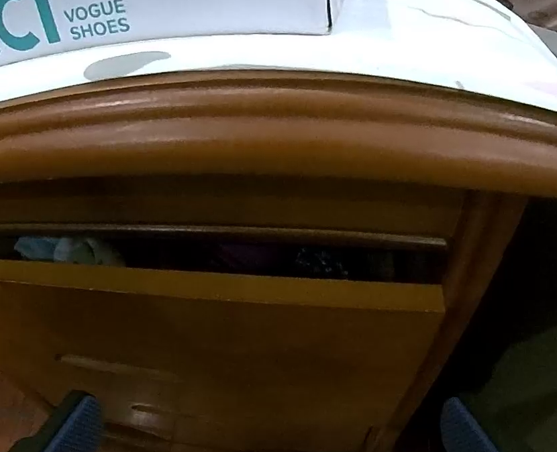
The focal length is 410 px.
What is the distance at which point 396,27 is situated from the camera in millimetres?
156

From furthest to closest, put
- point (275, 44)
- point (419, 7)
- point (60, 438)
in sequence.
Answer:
point (419, 7)
point (275, 44)
point (60, 438)

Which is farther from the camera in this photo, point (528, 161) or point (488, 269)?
point (488, 269)

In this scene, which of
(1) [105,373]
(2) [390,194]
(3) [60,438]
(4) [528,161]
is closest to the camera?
(3) [60,438]

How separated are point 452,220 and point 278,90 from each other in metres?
0.097

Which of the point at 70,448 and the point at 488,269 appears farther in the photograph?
the point at 488,269

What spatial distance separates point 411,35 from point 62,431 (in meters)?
0.174

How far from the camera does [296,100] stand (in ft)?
0.372

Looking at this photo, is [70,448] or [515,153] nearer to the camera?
[70,448]

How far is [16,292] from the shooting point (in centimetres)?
22.6

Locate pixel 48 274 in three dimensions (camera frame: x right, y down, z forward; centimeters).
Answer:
(-13.9, 2.7, 22.1)

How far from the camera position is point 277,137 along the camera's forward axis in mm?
115

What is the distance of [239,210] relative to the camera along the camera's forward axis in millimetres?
176

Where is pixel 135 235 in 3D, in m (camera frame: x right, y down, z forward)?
(-0.069, 0.004, 0.193)

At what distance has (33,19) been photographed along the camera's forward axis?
14.0cm

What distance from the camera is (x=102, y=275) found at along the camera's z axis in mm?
217

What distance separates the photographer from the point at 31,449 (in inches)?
2.66

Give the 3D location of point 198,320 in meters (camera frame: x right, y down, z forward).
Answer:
(-0.043, 0.051, 0.216)

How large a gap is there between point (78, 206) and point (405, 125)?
15.1 cm

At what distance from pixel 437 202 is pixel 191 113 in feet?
0.336

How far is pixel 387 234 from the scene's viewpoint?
0.177m

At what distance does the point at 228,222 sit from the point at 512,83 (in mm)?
128

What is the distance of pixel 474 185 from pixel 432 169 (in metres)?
0.015
